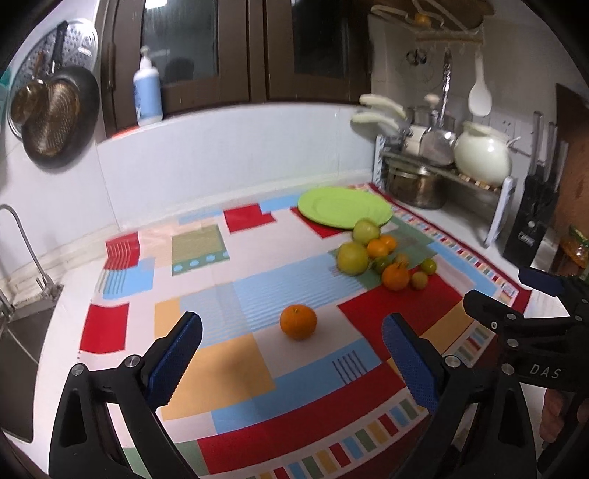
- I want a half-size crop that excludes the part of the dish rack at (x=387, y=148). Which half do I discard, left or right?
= right
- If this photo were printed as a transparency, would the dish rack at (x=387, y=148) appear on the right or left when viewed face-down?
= left
